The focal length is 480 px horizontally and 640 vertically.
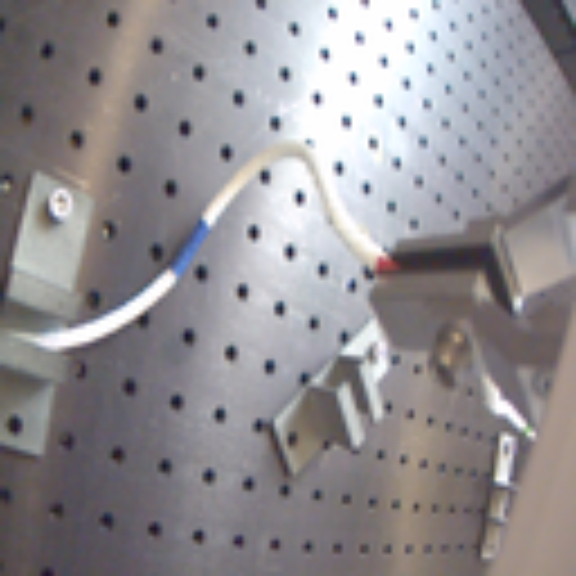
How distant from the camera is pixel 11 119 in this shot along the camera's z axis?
0.177 metres

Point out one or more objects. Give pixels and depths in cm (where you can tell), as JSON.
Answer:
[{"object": "cable", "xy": [267, 155]}, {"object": "fixture", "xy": [339, 402], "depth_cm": 25.0}]

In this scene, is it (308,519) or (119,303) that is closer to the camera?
(119,303)

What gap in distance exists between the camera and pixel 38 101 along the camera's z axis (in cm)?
18.4

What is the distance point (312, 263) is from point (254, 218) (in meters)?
0.044

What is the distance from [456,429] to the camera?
1.193 feet

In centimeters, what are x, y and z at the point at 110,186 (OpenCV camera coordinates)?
(-8.4, -3.6, 20.5)

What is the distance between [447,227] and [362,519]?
17.8cm

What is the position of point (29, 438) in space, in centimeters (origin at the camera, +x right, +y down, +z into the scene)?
(-11.2, 4.7, 17.7)

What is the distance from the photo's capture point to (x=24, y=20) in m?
0.178

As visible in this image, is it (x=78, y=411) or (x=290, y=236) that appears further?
(x=290, y=236)

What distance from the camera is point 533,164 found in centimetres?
45.5

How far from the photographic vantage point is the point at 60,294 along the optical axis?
0.567 feet

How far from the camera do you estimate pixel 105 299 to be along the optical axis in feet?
0.670

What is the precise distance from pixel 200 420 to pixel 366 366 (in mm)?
95

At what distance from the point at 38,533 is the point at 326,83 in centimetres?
24.5

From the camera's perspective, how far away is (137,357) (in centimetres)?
21.3
